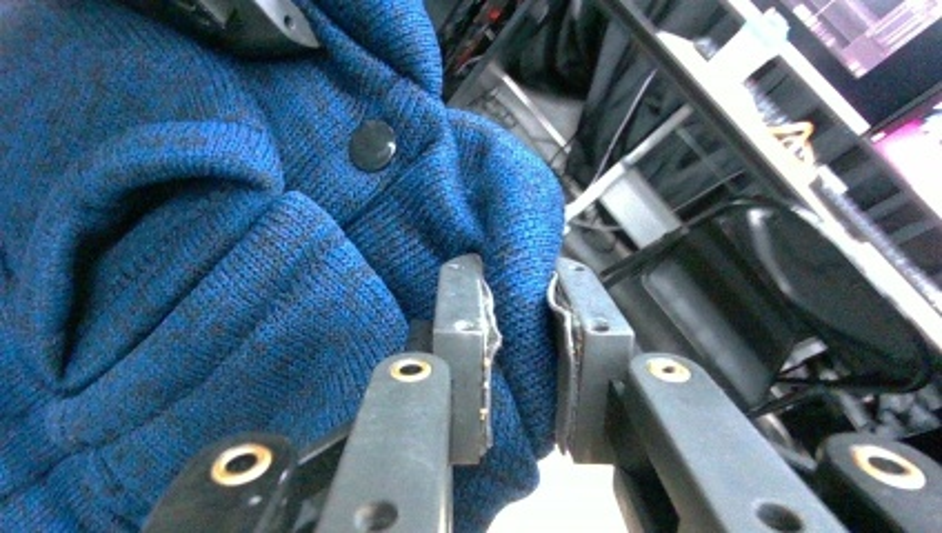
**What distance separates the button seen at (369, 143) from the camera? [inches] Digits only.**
4.4

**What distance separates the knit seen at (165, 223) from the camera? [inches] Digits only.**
4.3

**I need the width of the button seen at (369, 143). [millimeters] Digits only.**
11

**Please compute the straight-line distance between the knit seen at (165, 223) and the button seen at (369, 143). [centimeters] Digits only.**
5.0

